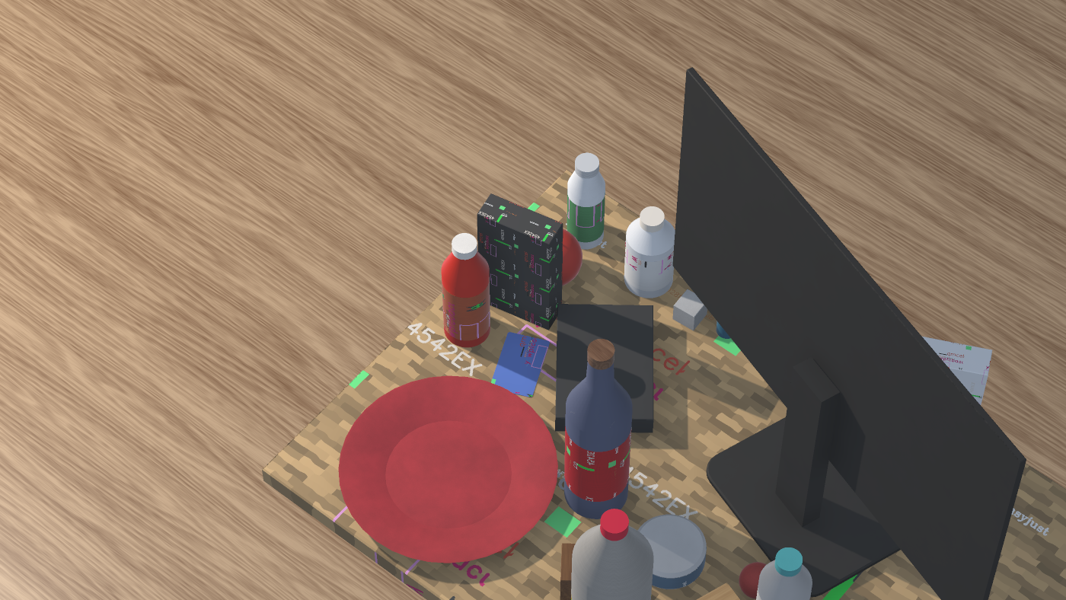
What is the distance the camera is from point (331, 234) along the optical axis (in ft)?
14.41

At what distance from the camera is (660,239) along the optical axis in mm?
3405

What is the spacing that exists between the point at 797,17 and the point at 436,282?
0.80 metres

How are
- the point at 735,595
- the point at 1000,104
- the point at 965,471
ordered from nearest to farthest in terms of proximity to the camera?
the point at 965,471, the point at 735,595, the point at 1000,104

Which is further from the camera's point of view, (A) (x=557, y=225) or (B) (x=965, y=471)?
(A) (x=557, y=225)

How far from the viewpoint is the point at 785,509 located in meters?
3.30

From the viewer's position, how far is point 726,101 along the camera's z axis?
14.916ft

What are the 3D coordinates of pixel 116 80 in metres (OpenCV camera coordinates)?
(-0.681, -0.359, 4.572)

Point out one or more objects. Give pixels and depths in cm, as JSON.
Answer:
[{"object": "bottle", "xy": [612, 561], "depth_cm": 295.9}]

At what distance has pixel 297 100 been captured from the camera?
454.7 cm

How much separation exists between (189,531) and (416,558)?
2.994 feet

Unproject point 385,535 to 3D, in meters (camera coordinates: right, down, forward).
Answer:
(-0.172, 0.276, 3.269)

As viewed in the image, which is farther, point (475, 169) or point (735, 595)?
point (475, 169)

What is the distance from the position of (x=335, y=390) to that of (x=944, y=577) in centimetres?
140.2

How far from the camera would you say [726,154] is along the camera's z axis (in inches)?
120.27

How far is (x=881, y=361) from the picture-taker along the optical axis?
2.94 meters

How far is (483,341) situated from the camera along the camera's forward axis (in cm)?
344.4

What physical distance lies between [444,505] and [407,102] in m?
1.37
